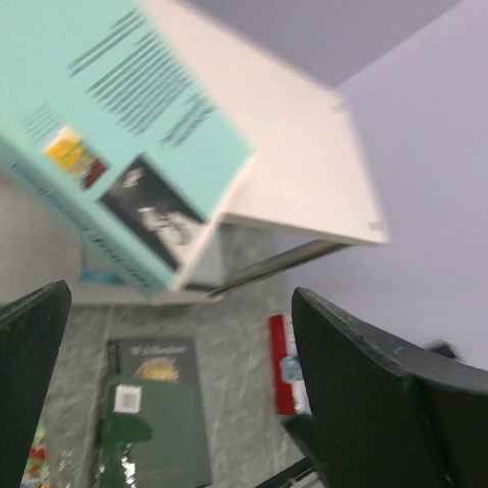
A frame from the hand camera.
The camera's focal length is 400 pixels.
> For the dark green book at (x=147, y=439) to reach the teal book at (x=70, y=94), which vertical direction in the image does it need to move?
up
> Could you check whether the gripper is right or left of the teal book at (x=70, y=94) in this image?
right
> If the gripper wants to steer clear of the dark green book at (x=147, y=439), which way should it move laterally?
right
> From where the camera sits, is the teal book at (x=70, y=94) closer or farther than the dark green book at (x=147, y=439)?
closer
